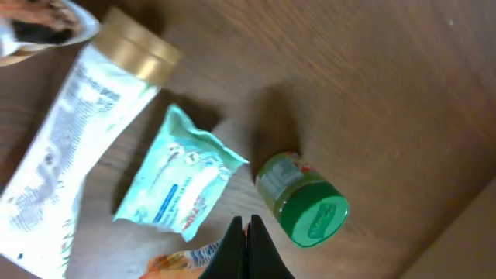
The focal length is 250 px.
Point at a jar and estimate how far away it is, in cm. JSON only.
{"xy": [307, 203], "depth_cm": 22.7}
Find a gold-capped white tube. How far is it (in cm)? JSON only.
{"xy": [74, 156], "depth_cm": 15.3}
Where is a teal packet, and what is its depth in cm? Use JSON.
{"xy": [182, 185], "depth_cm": 21.3}
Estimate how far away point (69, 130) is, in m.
0.154
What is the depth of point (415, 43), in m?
0.299
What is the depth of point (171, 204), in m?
0.220
